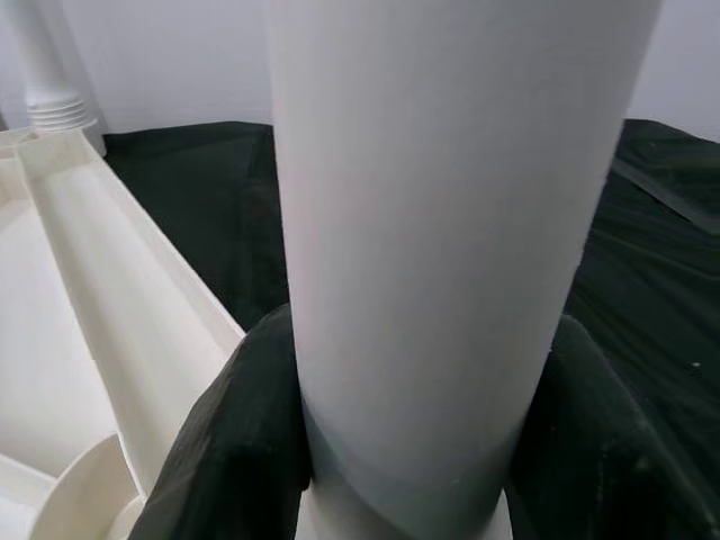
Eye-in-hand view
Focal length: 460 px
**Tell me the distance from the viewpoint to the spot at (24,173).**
about 0.306m

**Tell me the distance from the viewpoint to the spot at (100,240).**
about 0.251m

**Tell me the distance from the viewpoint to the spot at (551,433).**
about 0.063m

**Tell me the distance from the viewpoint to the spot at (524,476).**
about 0.068m

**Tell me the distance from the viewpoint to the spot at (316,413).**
about 0.061m

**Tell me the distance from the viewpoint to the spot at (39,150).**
about 0.330m

